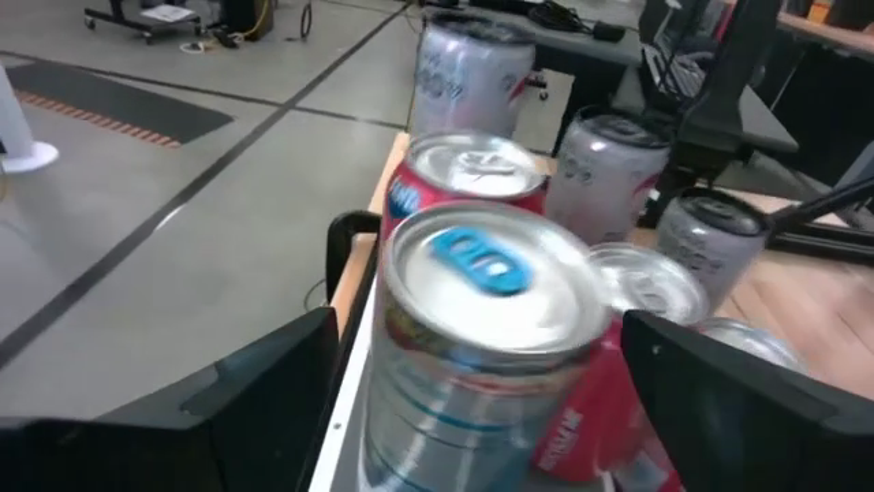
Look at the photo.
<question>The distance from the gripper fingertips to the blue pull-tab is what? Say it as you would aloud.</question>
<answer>two centimetres</answer>
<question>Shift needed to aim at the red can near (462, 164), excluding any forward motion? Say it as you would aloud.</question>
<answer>left zero centimetres and up three centimetres</answer>
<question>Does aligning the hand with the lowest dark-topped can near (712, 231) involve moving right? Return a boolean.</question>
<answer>true</answer>
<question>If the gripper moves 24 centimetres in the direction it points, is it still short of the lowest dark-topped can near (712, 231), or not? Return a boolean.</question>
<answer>false</answer>
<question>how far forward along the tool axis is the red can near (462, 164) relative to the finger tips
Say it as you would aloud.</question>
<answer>seven centimetres</answer>
